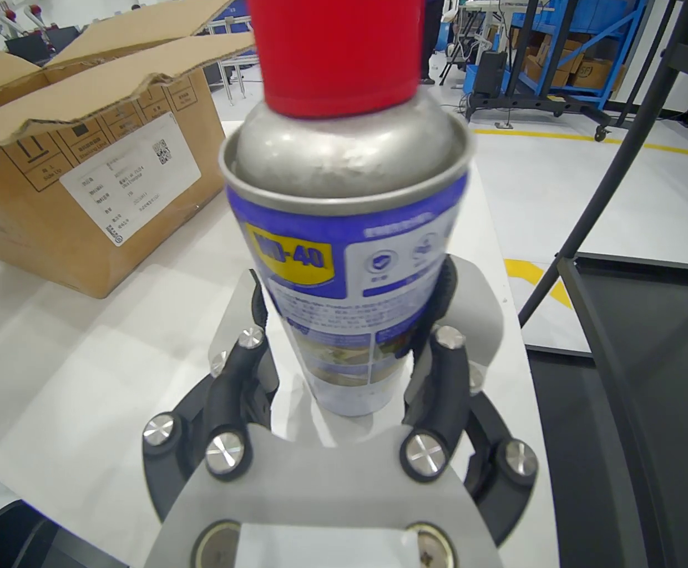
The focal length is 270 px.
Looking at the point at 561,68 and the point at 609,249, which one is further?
the point at 561,68

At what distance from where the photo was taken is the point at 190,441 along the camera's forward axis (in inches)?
2.86

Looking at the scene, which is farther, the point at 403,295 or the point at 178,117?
the point at 178,117

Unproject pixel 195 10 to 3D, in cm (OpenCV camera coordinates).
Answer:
(-18.4, -33.6, 27.6)

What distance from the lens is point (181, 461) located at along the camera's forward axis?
67mm

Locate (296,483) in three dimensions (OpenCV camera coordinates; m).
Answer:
(-0.011, 0.044, 0.058)

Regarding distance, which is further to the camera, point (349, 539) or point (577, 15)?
point (577, 15)

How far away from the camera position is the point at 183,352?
7.93 inches

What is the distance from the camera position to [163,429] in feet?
0.231

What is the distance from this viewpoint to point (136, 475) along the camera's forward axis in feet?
0.494

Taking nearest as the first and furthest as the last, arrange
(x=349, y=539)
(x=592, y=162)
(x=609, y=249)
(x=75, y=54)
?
1. (x=349, y=539)
2. (x=75, y=54)
3. (x=609, y=249)
4. (x=592, y=162)

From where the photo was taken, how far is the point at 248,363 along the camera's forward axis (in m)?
0.080

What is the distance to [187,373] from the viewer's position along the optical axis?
190 mm

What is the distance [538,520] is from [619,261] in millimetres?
590

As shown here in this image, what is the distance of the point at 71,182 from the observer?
0.188 m

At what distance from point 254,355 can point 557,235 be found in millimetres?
1468

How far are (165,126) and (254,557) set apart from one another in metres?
0.343

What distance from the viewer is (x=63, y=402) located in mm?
178

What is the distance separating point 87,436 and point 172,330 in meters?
0.087

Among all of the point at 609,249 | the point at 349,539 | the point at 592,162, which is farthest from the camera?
the point at 592,162

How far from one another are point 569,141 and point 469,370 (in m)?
2.547

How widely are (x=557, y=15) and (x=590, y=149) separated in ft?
3.716

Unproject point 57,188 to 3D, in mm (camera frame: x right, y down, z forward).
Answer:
(-223, -73, 180)
